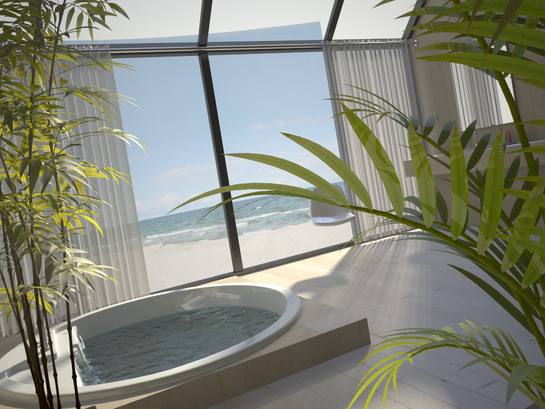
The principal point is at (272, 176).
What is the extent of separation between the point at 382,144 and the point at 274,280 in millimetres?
2024

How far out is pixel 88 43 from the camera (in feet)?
44.8

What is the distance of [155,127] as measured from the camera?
46.8 ft

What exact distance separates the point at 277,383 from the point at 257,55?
46.0 ft

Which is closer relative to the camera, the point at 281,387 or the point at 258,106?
the point at 281,387

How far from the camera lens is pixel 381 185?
4.93 metres

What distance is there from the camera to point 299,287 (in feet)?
11.5

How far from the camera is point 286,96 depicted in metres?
15.3

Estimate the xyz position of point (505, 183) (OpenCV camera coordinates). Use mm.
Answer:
(361, 12, 730)

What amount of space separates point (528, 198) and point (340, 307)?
2.54 m

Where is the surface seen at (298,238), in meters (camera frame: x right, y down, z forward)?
(0.84, 2.01, 15.25)

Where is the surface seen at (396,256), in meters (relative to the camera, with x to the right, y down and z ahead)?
(1.06, 0.68, 4.02)

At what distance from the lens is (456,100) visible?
4.90 metres

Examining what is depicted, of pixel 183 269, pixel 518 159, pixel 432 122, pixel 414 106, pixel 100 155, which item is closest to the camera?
pixel 518 159

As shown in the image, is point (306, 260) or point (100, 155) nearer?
point (100, 155)

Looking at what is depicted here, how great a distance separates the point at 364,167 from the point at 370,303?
7.26ft

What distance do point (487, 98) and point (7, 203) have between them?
4483 mm

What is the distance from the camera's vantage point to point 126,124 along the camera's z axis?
45.8 feet

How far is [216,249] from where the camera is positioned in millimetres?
14676

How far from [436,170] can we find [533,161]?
13.8ft

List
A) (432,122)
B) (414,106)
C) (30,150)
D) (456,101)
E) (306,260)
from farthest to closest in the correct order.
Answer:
(414,106), (456,101), (306,260), (30,150), (432,122)

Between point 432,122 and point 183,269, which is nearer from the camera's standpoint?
point 432,122

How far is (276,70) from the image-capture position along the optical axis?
15.2 meters
